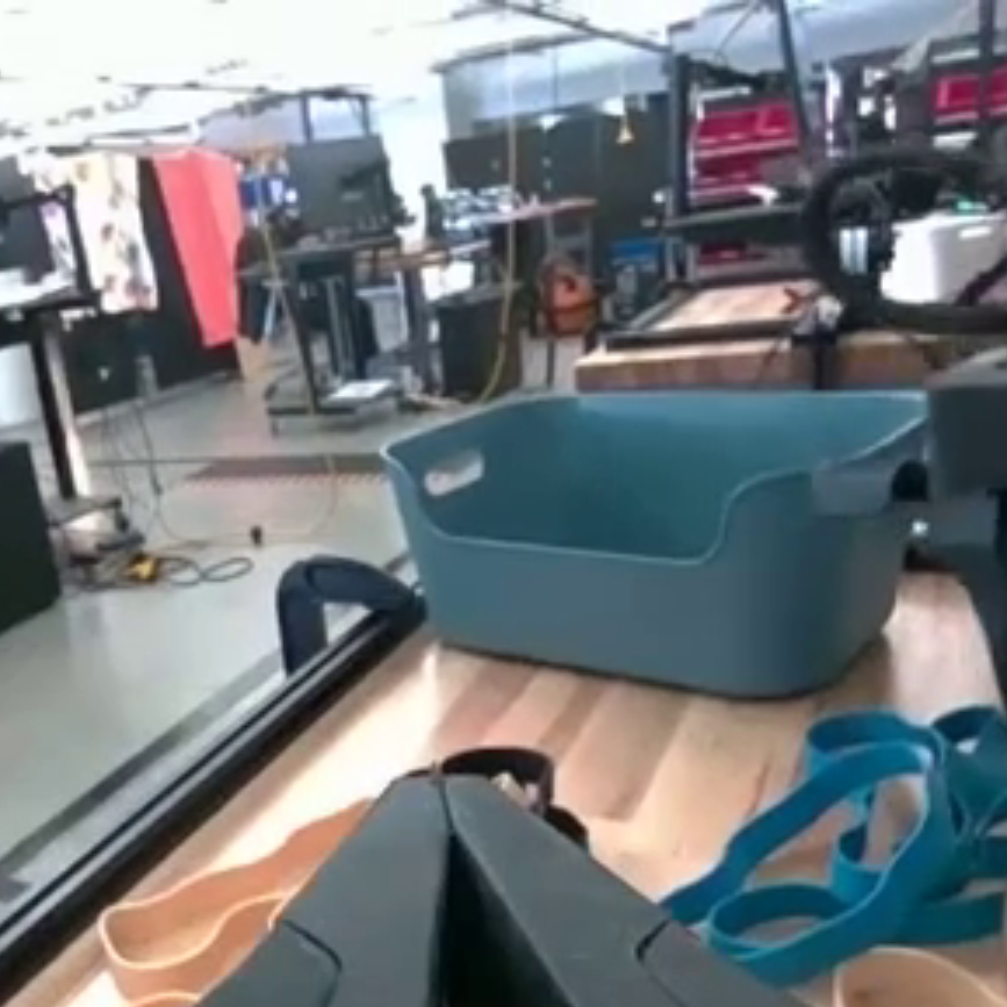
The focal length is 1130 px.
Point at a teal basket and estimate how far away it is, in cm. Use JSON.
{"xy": [736, 604], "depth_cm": 56.2}
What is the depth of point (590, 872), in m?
0.083
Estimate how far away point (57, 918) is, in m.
0.435
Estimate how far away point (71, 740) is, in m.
2.896
